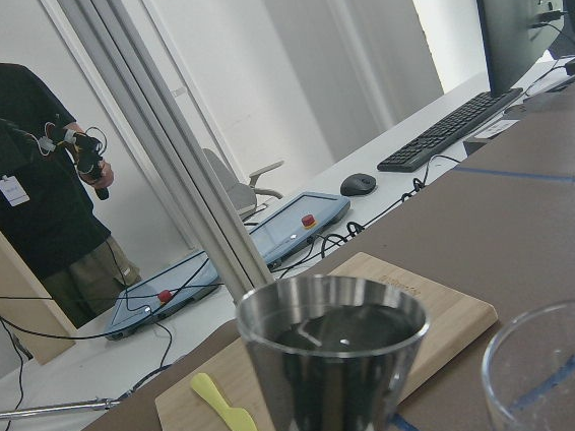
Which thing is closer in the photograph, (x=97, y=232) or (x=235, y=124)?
(x=97, y=232)

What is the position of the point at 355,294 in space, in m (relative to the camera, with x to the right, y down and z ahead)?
(0.030, 0.036, 0.213)

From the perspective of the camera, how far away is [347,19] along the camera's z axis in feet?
7.82

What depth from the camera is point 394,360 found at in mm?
162

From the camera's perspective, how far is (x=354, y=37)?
241.0cm

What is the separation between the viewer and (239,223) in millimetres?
634

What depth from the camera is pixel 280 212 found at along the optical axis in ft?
4.03

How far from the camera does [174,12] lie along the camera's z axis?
2.38 m

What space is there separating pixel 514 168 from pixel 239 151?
2.03m

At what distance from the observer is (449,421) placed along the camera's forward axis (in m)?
0.38

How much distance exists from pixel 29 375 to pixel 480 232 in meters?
1.08

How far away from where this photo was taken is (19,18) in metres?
2.14

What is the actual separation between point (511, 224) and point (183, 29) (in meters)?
2.21

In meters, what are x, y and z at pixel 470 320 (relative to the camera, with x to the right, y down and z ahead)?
(0.172, 0.099, 0.440)

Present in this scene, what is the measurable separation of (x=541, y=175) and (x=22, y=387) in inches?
45.31

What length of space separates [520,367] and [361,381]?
0.06 m

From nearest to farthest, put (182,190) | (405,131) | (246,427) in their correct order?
(246,427), (182,190), (405,131)

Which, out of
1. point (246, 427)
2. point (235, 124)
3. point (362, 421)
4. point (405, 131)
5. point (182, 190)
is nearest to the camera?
point (362, 421)

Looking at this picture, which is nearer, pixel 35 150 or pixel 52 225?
pixel 35 150

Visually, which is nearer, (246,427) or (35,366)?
(246,427)

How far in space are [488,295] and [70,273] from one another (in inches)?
53.24

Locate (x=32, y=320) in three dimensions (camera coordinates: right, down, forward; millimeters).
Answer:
(-607, 250, 1122)

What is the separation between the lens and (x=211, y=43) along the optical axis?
97.45 inches
